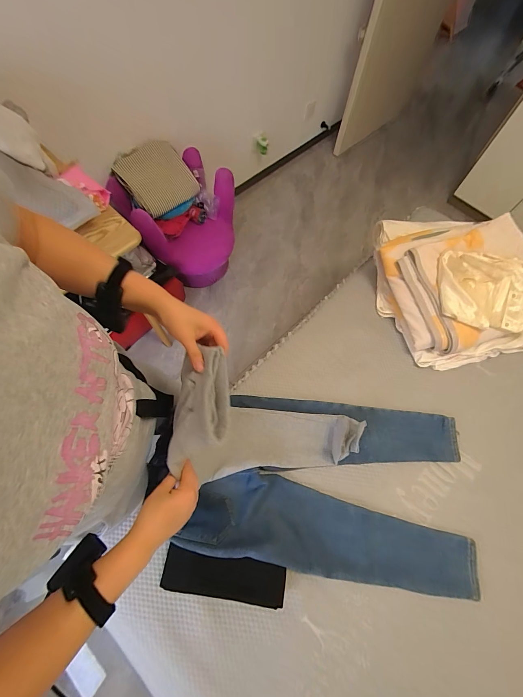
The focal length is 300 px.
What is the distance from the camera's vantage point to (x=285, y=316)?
63.08 inches

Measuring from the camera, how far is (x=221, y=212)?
138.1cm

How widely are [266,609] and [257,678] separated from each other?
122 millimetres

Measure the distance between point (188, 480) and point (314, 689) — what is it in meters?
0.60

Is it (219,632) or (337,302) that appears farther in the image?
(337,302)

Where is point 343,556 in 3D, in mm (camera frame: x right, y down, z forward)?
(195, 496, 717)

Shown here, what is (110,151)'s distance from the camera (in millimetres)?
1251

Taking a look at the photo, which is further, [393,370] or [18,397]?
[393,370]

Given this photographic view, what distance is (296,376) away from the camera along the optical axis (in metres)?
0.93

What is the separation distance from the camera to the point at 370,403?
0.90m

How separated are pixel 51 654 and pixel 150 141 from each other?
1469 millimetres

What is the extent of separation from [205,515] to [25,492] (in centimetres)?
56.7

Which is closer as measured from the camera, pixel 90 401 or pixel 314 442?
pixel 90 401

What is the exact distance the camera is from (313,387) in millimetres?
911

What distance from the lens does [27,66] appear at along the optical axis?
3.346 feet

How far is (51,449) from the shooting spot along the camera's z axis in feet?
0.77

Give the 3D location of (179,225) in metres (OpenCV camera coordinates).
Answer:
(-0.376, -0.571, 1.403)

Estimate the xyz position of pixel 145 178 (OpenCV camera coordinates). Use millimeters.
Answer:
(-463, -681, 1215)

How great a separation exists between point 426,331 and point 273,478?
0.63 metres

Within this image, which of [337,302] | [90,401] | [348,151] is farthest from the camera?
[348,151]

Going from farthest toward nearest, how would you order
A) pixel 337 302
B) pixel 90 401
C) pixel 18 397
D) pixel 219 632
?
pixel 337 302, pixel 219 632, pixel 90 401, pixel 18 397

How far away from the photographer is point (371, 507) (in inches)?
31.06

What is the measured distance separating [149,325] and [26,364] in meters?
1.24
